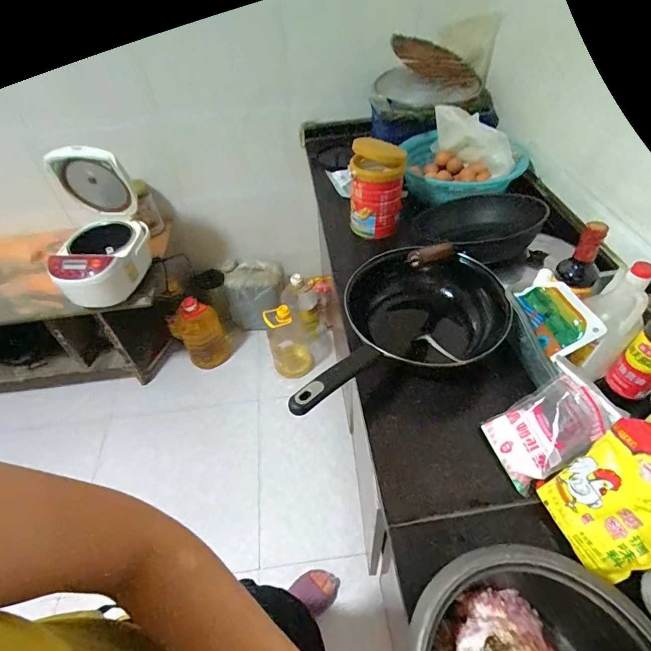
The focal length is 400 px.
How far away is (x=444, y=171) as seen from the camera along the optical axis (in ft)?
3.602

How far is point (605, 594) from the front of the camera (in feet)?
1.298

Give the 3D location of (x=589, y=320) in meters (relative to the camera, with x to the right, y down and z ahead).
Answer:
(0.403, -0.007, 0.605)

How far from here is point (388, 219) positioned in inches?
39.49

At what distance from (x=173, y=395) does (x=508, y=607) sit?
4.936 feet

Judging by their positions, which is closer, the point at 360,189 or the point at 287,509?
the point at 360,189

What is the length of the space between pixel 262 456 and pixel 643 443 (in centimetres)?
126.2

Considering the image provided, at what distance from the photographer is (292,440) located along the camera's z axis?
1.526 m

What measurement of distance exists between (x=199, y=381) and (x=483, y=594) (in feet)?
4.741

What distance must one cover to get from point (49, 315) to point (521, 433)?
4.855 ft

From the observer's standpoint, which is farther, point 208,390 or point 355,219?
point 208,390

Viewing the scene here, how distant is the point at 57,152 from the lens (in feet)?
4.105

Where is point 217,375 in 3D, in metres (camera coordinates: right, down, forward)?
(-0.469, 0.217, 1.721)

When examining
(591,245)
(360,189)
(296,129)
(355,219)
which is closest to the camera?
(591,245)

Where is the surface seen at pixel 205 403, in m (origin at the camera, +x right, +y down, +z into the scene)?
(-0.499, 0.325, 1.652)

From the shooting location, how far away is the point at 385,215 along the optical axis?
98.3 centimetres

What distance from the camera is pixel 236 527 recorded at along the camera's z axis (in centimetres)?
136.4

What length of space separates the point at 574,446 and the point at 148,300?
1.245 m

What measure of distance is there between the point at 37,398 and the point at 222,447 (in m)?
0.862

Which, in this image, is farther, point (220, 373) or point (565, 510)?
point (220, 373)

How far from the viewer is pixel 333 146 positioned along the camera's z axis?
151.0cm

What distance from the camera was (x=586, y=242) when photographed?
62.2 cm

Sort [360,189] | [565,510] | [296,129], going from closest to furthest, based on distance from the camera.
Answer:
[565,510]
[360,189]
[296,129]
